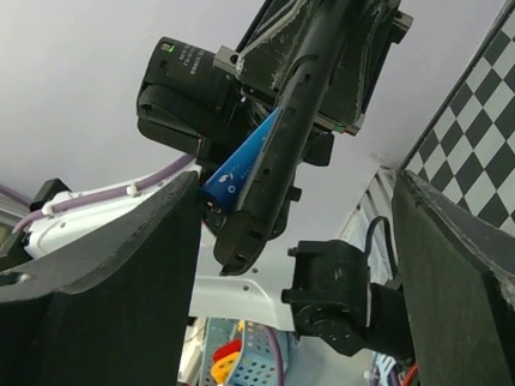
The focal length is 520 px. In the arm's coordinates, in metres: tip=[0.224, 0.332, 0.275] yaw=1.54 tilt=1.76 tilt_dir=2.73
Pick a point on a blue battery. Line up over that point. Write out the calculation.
Blue battery: pixel (222, 188)
Where the gripper would land: (297, 179)
Gap right in the image ≈ -0.008 m
Gap up in the image ≈ -0.006 m
Image right, in the arm's axes = (cos(yaw), sin(yaw)) = (cos(1.54), sin(1.54)) = (0.031, 1.000)
Image up, in the arm's axes = (-sin(yaw), cos(yaw)) = (-1.000, 0.031)
Move = gap right · image right + gap up · image up = -0.008 · (0.031, 1.000) + (-0.006) · (-1.000, 0.031) = (0.006, -0.008) m
Target = tip + move = (0.224, 0.332) + (0.006, -0.008) = (0.230, 0.324) m
Length of the move = √(0.006² + (-0.008)²) = 0.010 m
Already lined up (within 0.02 m)? 0.010 < 0.02, so yes
